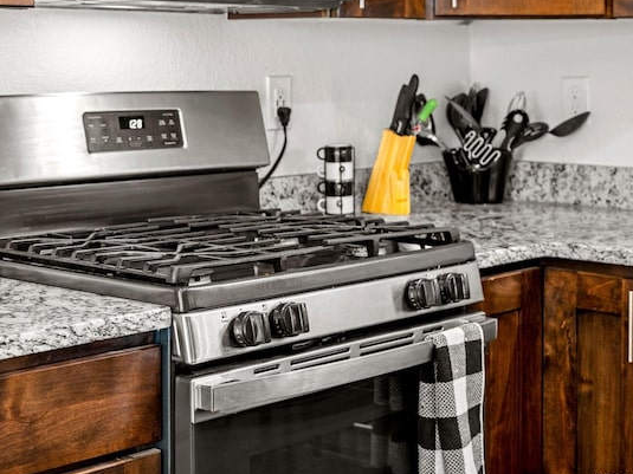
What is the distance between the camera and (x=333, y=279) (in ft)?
6.12

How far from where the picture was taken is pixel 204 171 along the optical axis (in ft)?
7.96

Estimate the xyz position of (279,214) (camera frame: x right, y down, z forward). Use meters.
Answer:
(-0.08, -0.05, 2.46)

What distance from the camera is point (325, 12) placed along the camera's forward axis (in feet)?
8.18

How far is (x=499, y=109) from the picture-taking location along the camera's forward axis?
315 cm

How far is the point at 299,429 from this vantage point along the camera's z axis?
184cm

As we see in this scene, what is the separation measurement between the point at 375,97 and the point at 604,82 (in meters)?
0.57

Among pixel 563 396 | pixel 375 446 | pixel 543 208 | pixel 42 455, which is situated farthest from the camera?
pixel 543 208

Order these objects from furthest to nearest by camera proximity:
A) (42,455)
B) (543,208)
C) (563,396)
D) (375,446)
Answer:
(543,208)
(563,396)
(375,446)
(42,455)

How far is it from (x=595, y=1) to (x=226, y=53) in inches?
32.1

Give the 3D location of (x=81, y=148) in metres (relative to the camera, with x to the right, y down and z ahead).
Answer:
(-0.45, -0.17, 2.23)

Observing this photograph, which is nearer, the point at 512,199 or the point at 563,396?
the point at 563,396

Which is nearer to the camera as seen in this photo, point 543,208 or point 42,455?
point 42,455

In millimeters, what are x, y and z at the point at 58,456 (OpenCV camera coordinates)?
(-350, 299, 1590)

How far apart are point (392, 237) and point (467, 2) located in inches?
29.3

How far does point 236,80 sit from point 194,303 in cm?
107

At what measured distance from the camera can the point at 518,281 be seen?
233 centimetres

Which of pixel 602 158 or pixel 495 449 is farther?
pixel 602 158

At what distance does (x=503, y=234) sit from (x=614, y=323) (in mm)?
320

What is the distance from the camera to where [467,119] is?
298 cm

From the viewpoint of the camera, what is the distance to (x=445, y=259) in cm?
208

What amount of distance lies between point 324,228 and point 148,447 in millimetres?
636

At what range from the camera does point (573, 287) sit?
2335mm
